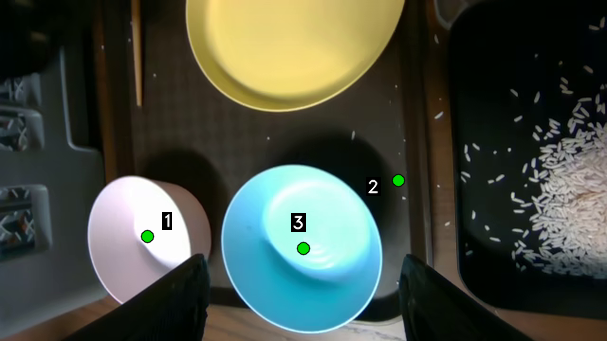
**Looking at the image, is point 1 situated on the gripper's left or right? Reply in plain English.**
Looks like left.

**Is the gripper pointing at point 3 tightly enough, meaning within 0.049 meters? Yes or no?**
no

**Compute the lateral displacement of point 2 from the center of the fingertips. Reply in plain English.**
0.074 meters right.

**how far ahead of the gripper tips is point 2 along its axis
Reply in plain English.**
That'd be 0.139 meters.

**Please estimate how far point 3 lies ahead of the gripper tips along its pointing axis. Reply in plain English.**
Around 0.139 meters to go.

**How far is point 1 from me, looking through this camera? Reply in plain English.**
Approximately 0.318 meters.

